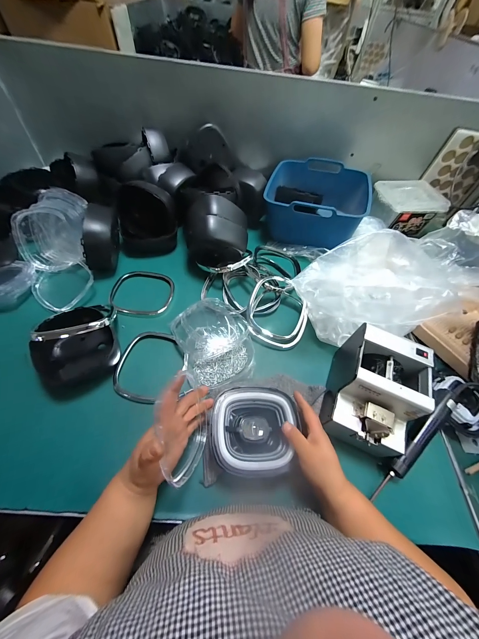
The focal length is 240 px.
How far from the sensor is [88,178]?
68.2 centimetres

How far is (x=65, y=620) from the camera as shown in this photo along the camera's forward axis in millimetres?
219

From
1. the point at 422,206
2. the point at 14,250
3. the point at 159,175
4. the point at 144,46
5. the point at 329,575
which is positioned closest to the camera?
the point at 329,575

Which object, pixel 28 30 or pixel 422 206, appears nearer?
pixel 422 206

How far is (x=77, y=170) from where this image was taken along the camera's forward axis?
0.658 m

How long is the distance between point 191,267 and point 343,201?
605 millimetres

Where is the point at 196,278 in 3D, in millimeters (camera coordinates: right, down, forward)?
(-119, -116, 675)

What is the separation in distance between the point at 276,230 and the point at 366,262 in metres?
0.294

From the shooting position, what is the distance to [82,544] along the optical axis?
305mm

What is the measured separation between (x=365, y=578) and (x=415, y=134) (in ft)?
4.994

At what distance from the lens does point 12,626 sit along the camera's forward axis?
0.737ft

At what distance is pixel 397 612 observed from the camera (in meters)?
0.176

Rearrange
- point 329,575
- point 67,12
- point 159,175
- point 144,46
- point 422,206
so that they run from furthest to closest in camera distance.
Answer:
point 144,46
point 67,12
point 422,206
point 159,175
point 329,575

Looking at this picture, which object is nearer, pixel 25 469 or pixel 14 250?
pixel 14 250

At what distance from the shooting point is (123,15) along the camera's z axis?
4.414ft

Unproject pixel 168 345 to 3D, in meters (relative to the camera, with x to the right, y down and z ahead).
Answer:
(-0.163, 0.059, 0.554)

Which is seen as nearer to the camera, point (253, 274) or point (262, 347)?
point (262, 347)

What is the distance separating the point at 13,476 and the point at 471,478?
1.225 meters

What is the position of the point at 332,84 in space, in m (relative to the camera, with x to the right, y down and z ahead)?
(0.282, -0.717, 0.734)

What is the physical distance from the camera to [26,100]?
794 millimetres

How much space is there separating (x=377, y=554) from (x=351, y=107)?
1045 mm

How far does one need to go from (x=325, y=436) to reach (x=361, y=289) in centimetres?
36.0

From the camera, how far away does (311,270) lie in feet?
1.563
